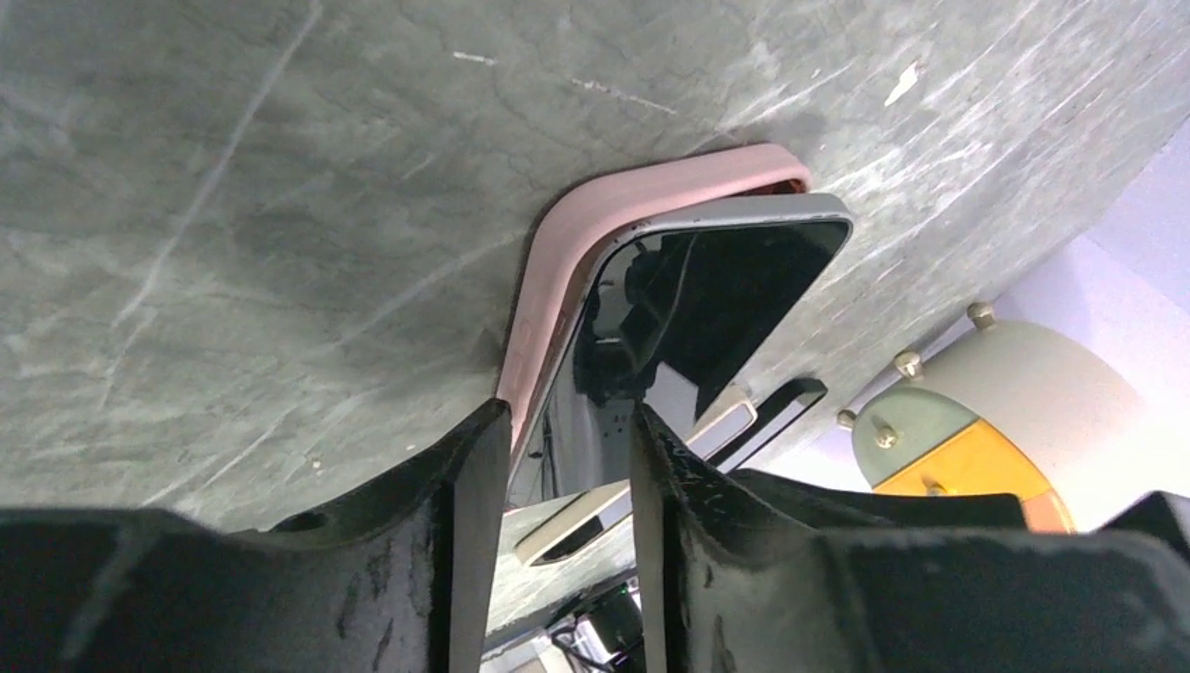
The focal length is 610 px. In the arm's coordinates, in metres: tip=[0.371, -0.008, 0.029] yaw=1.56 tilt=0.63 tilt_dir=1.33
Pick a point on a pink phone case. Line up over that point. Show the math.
Pink phone case: pixel (626, 196)
Where the gripper would land: (551, 387)
Offset right in the picture ≈ 0.022 m
Offset up in the picture ≈ 0.050 m
Picture right, in the arm's axes = (cos(yaw), sin(yaw)) = (cos(1.56), sin(1.56)) = (0.011, 1.000)
Picture up, in the arm's axes = (-sin(yaw), cos(yaw)) = (-1.000, 0.011)
Move = offset right × picture right + offset up × picture up = 0.022 × (0.011, 1.000) + 0.050 × (-1.000, 0.011) = (-0.050, 0.023) m
Goal = tip + move = (0.371, -0.008) + (-0.050, 0.023) = (0.321, 0.015) m
Distance to move = √((-0.050)² + 0.023²) = 0.055 m
Lined up before moving (within 0.02 m)? 0.055 ≥ 0.02, so no
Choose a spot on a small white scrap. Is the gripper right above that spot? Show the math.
Small white scrap: pixel (907, 80)
Where the gripper would land: (551, 387)
Offset right in the picture ≈ 0.122 m
Offset up in the picture ≈ 0.034 m
Picture right, in the arm's axes = (cos(yaw), sin(yaw)) = (cos(1.56), sin(1.56)) = (0.011, 1.000)
Picture up, in the arm's axes = (-sin(yaw), cos(yaw)) = (-1.000, 0.011)
Move = offset right × picture right + offset up × picture up = 0.122 × (0.011, 1.000) + 0.034 × (-1.000, 0.011) = (-0.033, 0.122) m
Goal = tip + move = (0.371, -0.008) + (-0.033, 0.122) = (0.338, 0.114) m
Distance to move = √((-0.033)² + 0.122²) = 0.126 m
Lined up (within 0.02 m)? 0.126 ≥ 0.02, so no
